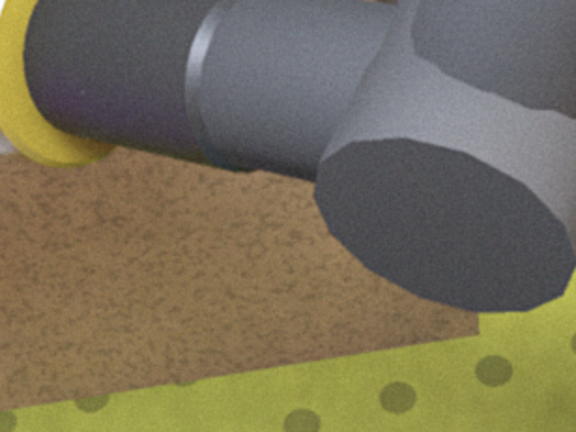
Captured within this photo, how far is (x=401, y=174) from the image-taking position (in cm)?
40.0

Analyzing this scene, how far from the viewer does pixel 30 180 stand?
2.245 feet

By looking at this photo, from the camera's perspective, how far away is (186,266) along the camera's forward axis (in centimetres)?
73.7

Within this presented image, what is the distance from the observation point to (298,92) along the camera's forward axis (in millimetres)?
435

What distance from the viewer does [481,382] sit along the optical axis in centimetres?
78.5

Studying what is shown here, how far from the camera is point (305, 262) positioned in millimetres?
745

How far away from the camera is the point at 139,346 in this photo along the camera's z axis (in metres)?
0.777

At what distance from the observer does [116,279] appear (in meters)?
0.739
